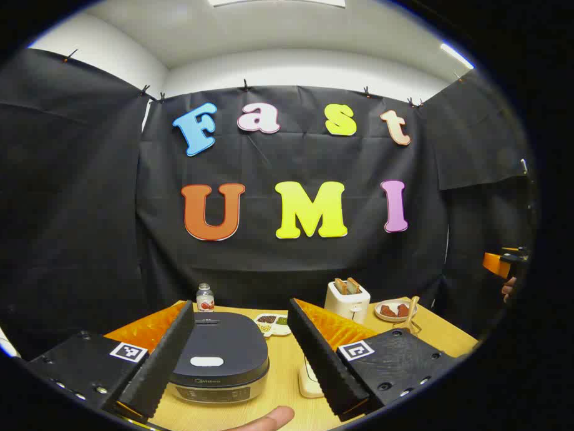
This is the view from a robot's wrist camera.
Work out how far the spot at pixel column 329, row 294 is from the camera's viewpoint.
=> About 69.7 cm.
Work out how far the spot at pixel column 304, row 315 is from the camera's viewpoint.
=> About 11.8 cm.
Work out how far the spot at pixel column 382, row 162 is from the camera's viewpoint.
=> About 97.0 cm.
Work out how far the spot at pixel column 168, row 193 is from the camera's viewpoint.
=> About 83.7 cm.
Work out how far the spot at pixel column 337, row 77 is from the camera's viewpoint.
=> About 102.2 cm.
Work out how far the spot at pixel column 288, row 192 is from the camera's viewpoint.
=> About 93.7 cm.
